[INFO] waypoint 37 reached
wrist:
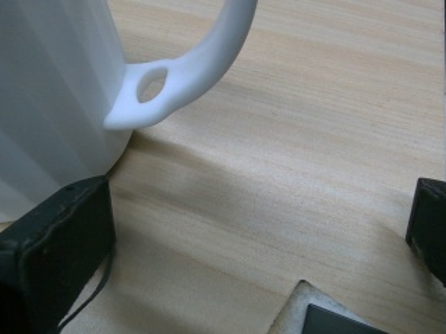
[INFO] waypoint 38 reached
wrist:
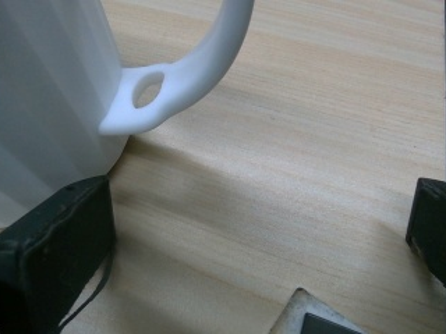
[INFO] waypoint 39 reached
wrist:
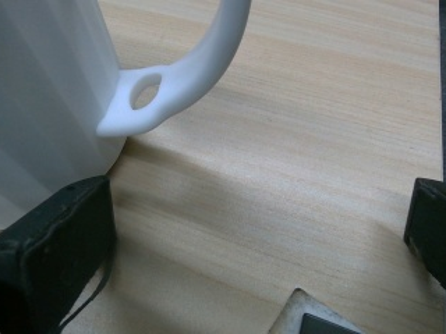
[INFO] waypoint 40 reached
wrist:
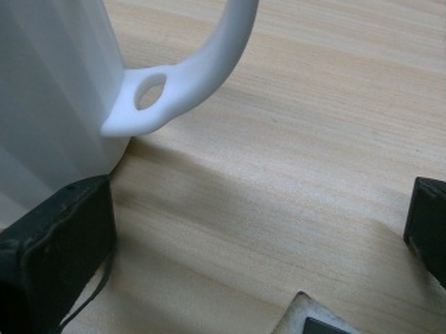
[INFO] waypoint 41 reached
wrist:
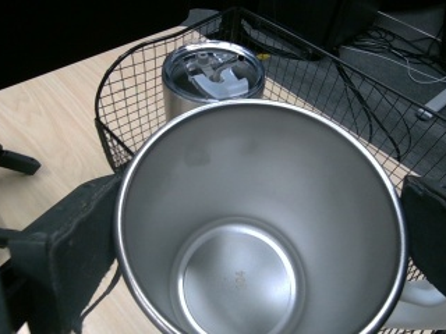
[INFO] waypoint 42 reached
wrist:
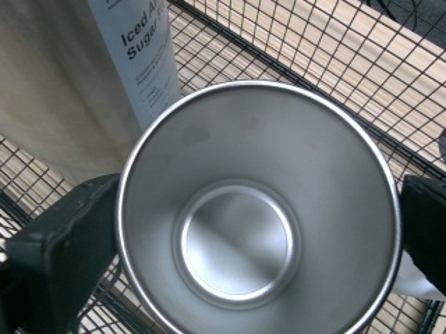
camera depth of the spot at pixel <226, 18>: 10.0 inches
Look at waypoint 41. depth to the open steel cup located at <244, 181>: 4.6 inches
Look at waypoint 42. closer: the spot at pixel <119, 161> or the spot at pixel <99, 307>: The spot at pixel <119, 161>
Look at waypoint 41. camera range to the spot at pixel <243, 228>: 4.8 inches
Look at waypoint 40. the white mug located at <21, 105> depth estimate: 2.5 inches
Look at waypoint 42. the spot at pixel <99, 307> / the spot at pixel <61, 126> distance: 4.7 inches
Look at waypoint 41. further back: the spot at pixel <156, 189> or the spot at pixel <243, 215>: The spot at pixel <243, 215>
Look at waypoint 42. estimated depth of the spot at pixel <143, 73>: 4.3 inches
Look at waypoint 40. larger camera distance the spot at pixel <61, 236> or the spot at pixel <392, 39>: The spot at pixel <392, 39>
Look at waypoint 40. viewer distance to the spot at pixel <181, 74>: 3.3 inches
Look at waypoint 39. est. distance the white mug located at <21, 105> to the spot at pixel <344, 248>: 3.7 inches
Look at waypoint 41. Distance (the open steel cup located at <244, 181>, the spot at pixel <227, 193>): 0.3 inches
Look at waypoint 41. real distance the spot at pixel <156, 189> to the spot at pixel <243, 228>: 1.7 inches
